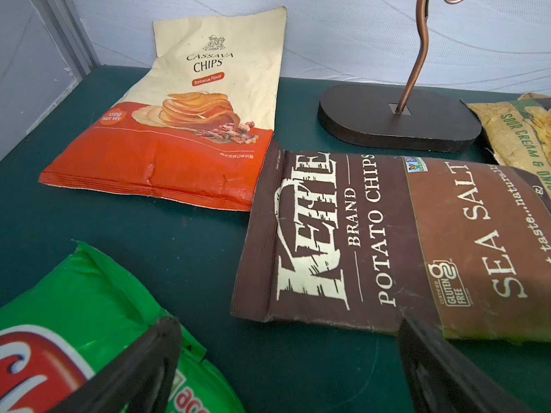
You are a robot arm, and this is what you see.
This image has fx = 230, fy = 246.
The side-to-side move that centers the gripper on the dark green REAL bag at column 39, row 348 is 129 mm left.
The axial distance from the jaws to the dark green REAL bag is 12 mm.
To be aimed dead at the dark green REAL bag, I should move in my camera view down.
